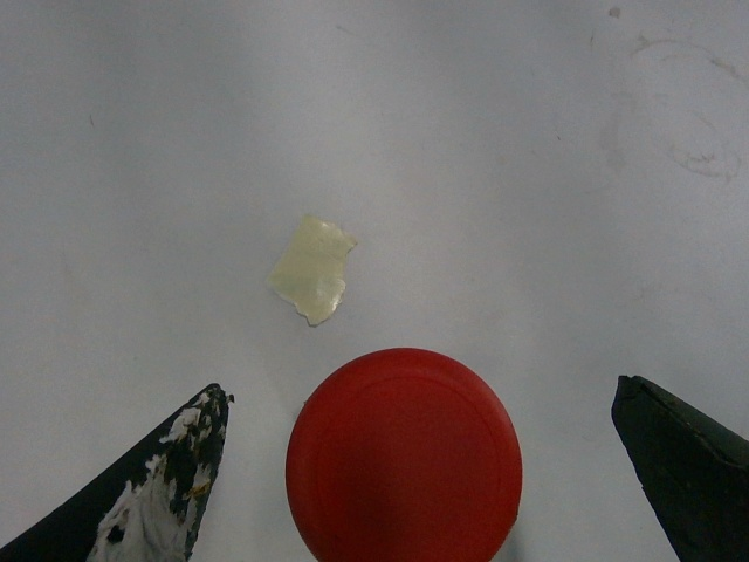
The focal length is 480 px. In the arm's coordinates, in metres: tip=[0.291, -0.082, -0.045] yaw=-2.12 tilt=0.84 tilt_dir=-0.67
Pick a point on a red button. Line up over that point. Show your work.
Red button: at (404, 458)
Where the gripper would land: (425, 402)
Error right in the picture ≈ -0.008 m
Error up in the picture ≈ -0.010 m
Picture right, in the arm's axes = (cos(yaw), sin(yaw)) = (cos(-2.12), sin(-2.12)) = (-0.522, -0.853)
Picture up, in the arm's axes = (-sin(yaw), cos(yaw)) = (0.853, -0.522)
Move = error right × picture right + error up × picture up = -0.008 × (-0.522, -0.853) + (-0.010) × (0.853, -0.522) = (-0.004, 0.012) m
Target = tip + move = (0.291, -0.082) + (-0.004, 0.012) = (0.287, -0.070) m
Length of the move = √((-0.004)² + 0.012²) = 0.013 m
Lined up to begin with (within 0.02 m)? 0.013 < 0.02, so yes
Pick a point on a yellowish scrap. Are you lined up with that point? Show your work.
Yellowish scrap: at (313, 269)
Where the gripper would land: (425, 402)
Error right in the picture ≈ -0.025 m
Error up in the picture ≈ 0.045 m
Picture right, in the arm's axes = (cos(yaw), sin(yaw)) = (cos(-2.12), sin(-2.12)) = (-0.522, -0.853)
Picture up, in the arm's axes = (-sin(yaw), cos(yaw)) = (0.853, -0.522)
Move = error right × picture right + error up × picture up = -0.025 × (-0.522, -0.853) + 0.045 × (0.853, -0.522) = (0.051, -0.002) m
Target = tip + move = (0.291, -0.082) + (0.051, -0.002) = (0.342, -0.084) m
Length of the move = √(0.051² + (-0.002)²) = 0.051 m
Lined up (within 0.02 m)? 0.051 ≥ 0.02, so no
